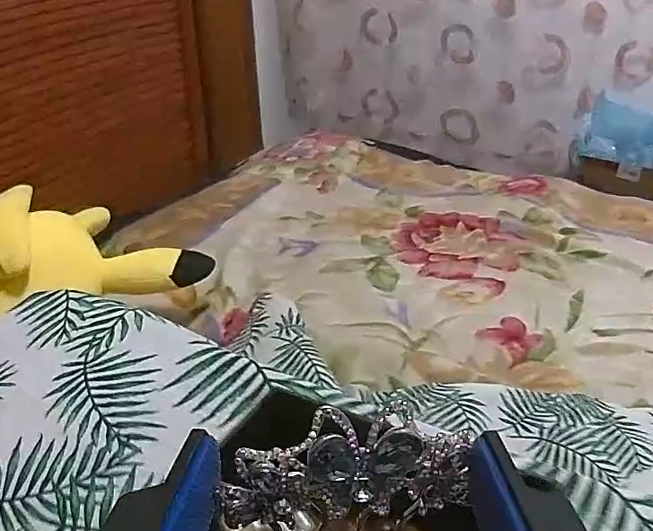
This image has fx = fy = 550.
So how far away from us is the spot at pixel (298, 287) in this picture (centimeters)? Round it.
94 centimeters.

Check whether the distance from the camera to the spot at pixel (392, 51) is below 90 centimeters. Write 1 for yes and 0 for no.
0

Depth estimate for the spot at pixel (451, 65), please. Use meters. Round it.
1.90 meters.

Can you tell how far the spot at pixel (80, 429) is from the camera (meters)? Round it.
0.29 meters.

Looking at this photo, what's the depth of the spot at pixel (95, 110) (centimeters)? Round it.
106 centimeters.

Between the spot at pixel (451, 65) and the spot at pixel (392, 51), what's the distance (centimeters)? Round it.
23 centimeters.

